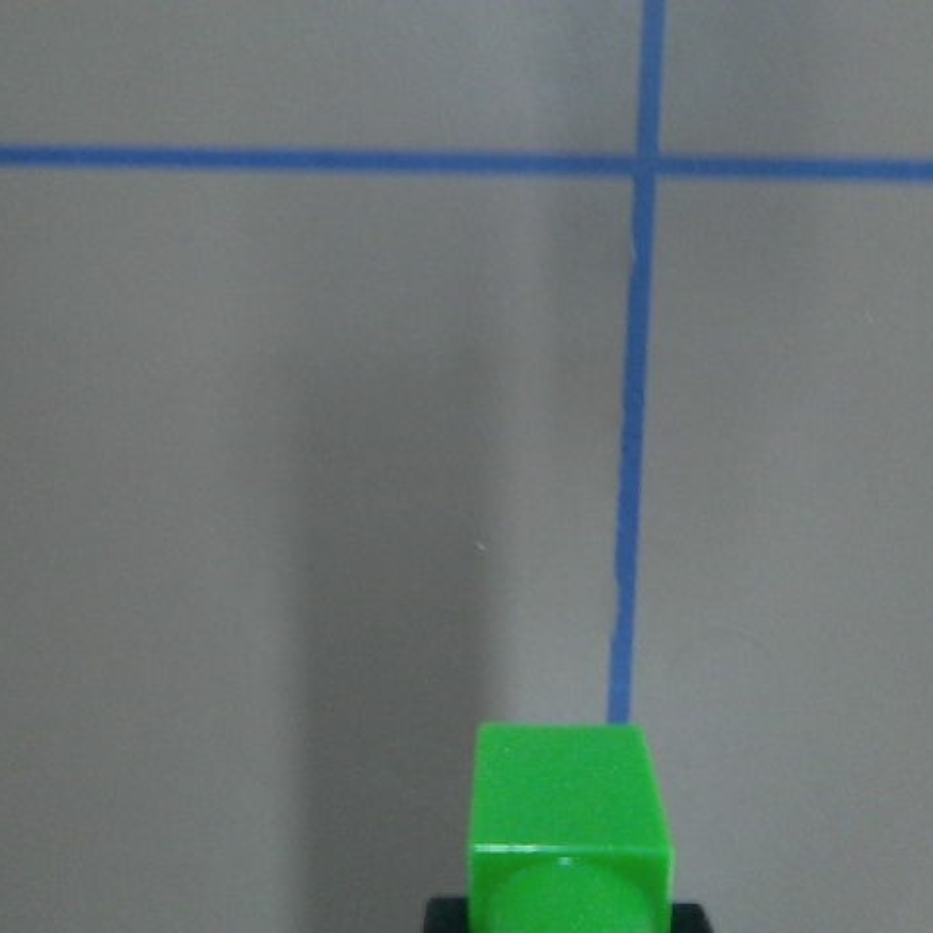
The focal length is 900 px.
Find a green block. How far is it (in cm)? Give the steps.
Pixel: (570, 844)
Opposite edges: (471, 828), (665, 828)
Span in the image = 665 - 471 = 194 px
Actual span ~ 3.1 cm
Depth = focal length * actual span / span in the image = 900 * 3.1 / 194 = 14.4 cm
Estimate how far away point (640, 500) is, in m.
0.40
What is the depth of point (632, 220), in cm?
40.0
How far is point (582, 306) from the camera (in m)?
0.40
